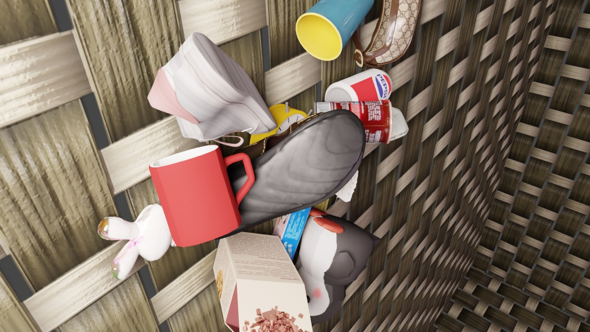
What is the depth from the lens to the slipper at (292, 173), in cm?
57.7
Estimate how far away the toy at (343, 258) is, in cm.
73.5
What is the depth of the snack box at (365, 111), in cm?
68.4
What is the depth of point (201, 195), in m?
0.47
